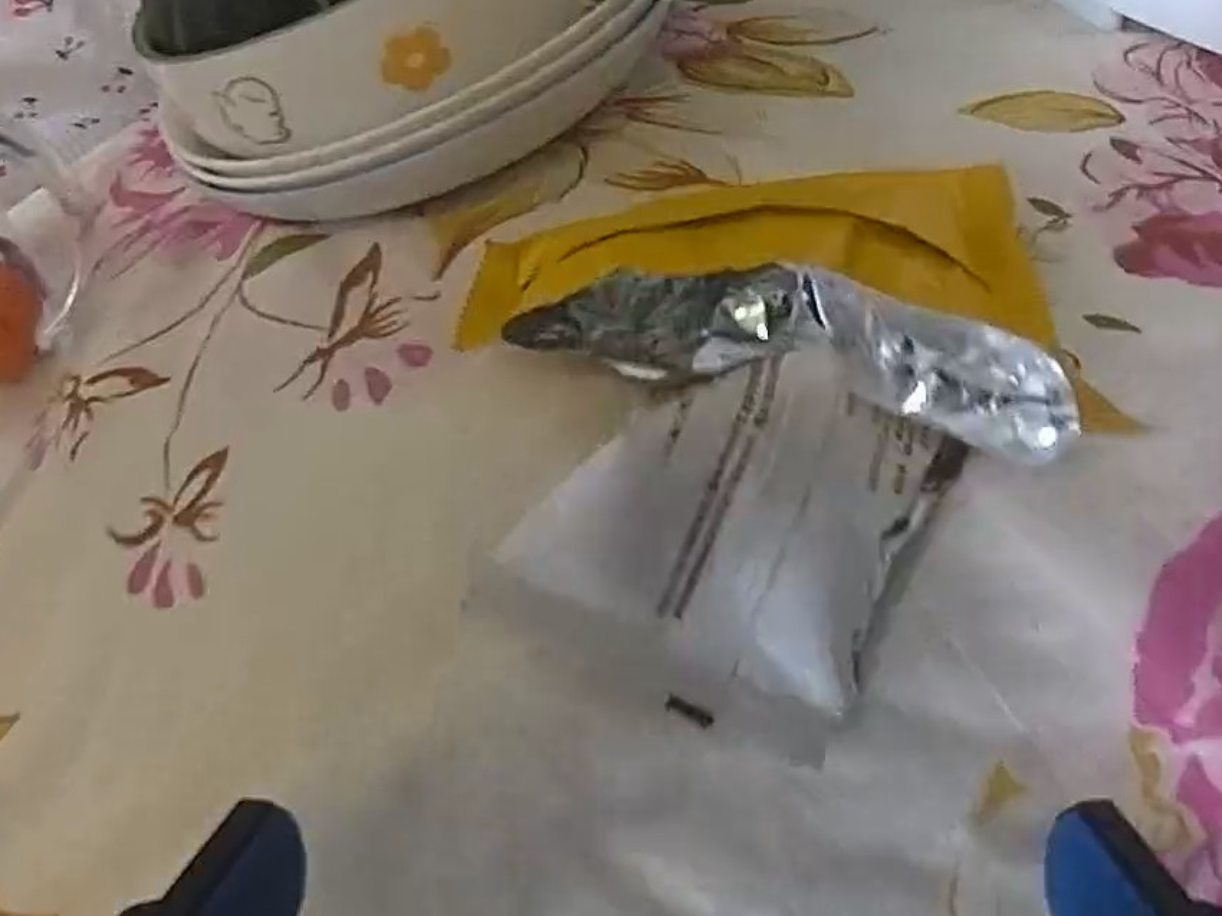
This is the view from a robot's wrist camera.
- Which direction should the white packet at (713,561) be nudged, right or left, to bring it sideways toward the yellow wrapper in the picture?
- Right.
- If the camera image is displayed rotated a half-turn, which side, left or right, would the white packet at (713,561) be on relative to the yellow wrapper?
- Right.
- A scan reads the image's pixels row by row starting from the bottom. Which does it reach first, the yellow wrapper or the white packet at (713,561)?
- The white packet.
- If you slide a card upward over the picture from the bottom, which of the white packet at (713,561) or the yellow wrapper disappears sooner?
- The white packet.
